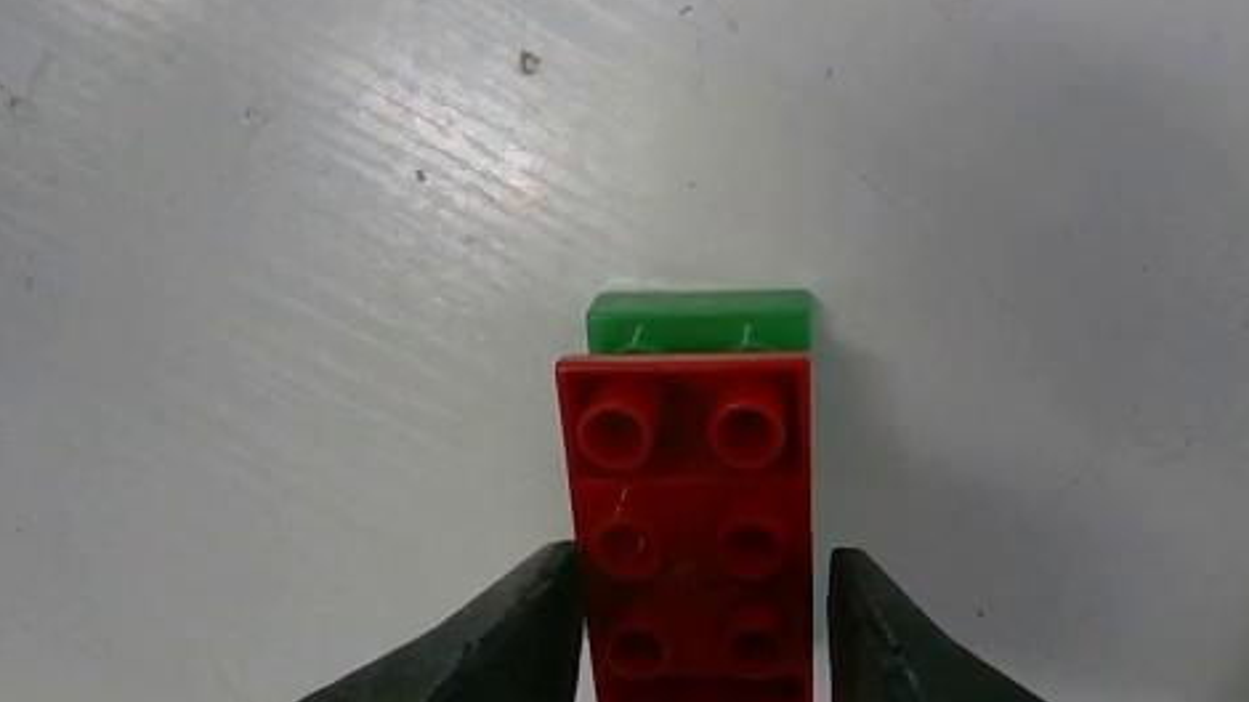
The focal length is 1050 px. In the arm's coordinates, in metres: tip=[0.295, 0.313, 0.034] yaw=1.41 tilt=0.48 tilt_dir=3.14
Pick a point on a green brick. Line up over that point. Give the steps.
Green brick: pixel (625, 320)
Going straight down, the gripper lands at: (702, 571)
Error right in the picture: about -0.012 m
Error up in the picture: about 0.035 m
Picture right, in the arm's axes = (cos(yaw), sin(yaw)) = (cos(1.41), sin(1.41)) = (0.160, 0.987)
Picture up, in the arm's axes = (-sin(yaw), cos(yaw)) = (-0.987, 0.160)
Move = error right * picture right + error up * picture up = -0.012 * (0.160, 0.987) + 0.035 * (-0.987, 0.160) = (-0.036, -0.006) m
Target = tip + move = (0.295, 0.313) + (-0.036, -0.006) = (0.259, 0.307) m
Length of the move = sqrt((-0.036)^2 + (-0.006)^2) = 0.036 m
Already lined up (within 0.02 m)? 0.036 >= 0.02, so no
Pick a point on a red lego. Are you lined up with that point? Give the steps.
Red lego: pixel (684, 445)
Going straight down, the gripper lands at: (702, 571)
Error right in the picture: about -0.002 m
Error up in the picture: about 0.022 m
Picture right, in the arm's axes = (cos(yaw), sin(yaw)) = (cos(1.41), sin(1.41)) = (0.160, 0.987)
Picture up, in the arm's axes = (-sin(yaw), cos(yaw)) = (-0.987, 0.160)
Move = error right * picture right + error up * picture up = -0.002 * (0.160, 0.987) + 0.022 * (-0.987, 0.160) = (-0.022, 0.002) m
Target = tip + move = (0.295, 0.313) + (-0.022, 0.002) = (0.273, 0.315) m
Length of the move = sqrt((-0.022)^2 + 0.002^2) = 0.022 m
Lined up (within 0.02 m)? 0.022 >= 0.02, so no
